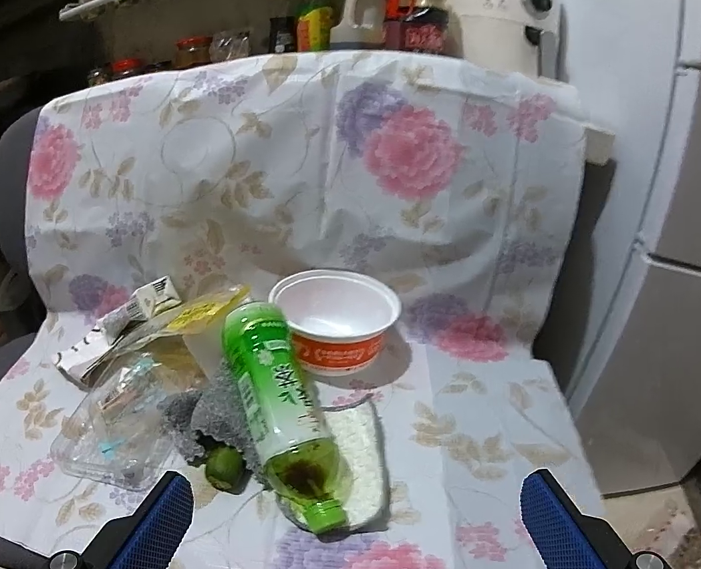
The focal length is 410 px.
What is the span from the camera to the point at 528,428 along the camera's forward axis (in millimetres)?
381

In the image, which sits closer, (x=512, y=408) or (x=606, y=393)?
(x=512, y=408)

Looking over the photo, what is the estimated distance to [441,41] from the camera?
59.5cm

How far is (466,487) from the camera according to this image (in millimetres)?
322

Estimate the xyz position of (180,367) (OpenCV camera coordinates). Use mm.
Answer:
(-185, 85, 415)

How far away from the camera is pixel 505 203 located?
456mm

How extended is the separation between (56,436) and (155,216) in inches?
11.32

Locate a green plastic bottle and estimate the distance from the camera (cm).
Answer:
[285, 407], 31.2 cm

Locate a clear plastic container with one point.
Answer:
[117, 434]

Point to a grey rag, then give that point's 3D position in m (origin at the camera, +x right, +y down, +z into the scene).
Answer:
(211, 414), at (-0.119, 0.107, 0.323)

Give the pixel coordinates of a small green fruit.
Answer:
(224,471)

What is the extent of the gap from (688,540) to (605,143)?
0.858 metres

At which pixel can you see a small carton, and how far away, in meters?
(144, 304), 0.450 meters

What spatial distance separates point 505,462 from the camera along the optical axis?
1.128 feet

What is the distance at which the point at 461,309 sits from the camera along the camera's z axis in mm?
521

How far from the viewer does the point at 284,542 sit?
0.275m

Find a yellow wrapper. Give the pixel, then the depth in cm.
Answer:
(201,314), 38.8 cm

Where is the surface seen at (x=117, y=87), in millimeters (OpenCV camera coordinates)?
(-310, -285, 451)

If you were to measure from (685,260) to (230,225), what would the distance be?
23.71 inches

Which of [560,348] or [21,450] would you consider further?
[560,348]

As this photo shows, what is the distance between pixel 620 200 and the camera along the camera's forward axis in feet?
1.680

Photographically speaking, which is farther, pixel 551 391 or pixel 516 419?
pixel 551 391

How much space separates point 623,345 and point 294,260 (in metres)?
0.481
